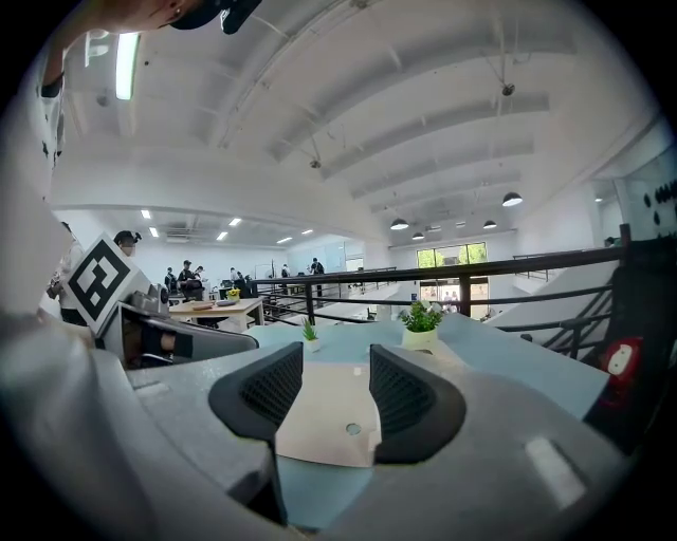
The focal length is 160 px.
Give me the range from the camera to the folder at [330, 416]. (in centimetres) 26.2 cm
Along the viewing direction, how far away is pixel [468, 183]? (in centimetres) 396.1 cm
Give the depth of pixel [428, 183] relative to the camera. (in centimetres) 437.7 cm
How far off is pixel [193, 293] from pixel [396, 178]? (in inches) 225.0 in
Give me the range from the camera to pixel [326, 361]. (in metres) 0.489 m
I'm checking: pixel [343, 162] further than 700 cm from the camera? nope
